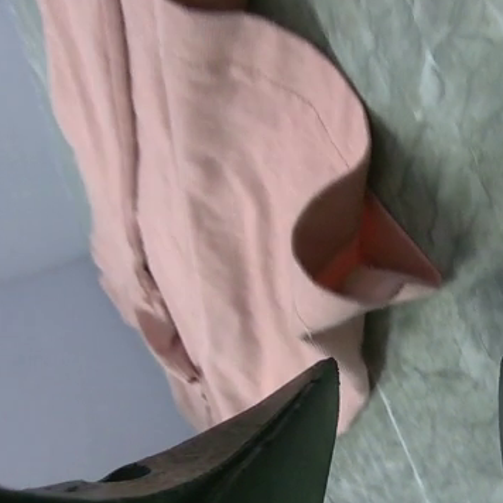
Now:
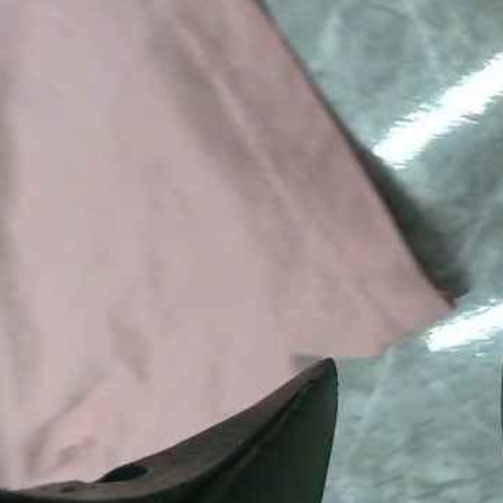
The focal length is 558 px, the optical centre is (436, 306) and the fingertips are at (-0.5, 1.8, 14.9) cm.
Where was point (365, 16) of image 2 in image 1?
[458, 50]
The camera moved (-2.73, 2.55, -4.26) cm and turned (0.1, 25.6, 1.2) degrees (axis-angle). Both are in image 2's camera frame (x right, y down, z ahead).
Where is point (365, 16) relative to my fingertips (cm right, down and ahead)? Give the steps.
Match in image 1: (458, 50)
Lens distortion: small
Corrected for the turn = (458, 50) rotated by (-0.1, -25.6, -1.2) degrees = (189, 30)
Parallax in x = 189 - 365 = -176 px
Pixels from centre = 189 - 436 = -247 px
Depth = (focal length · move right - pixels from centre · move ahead) / parallax = (558 · (-2.73) - (-247) · (-4.26)) / (-176) = (-1523.34 - 1052.22) / (-176) = -2575.56 / (-176) = 14.6 cm
Right of the camera = (x - centre x) · depth / focal length = (365 - 436) · 14.6 / 558 = -1.9 cm
Down from the camera = (y - centre y) · depth / focal length = (16 - 306) · 14.6 / 558 = -7.6 cm
Offset = (right, down, depth) - fingertips = (-1.9, -7.6, 14.6) - (-0.5, 1.8, 14.9) = (-1.4, -9.4, -0.3) cm
Between the fingers? no
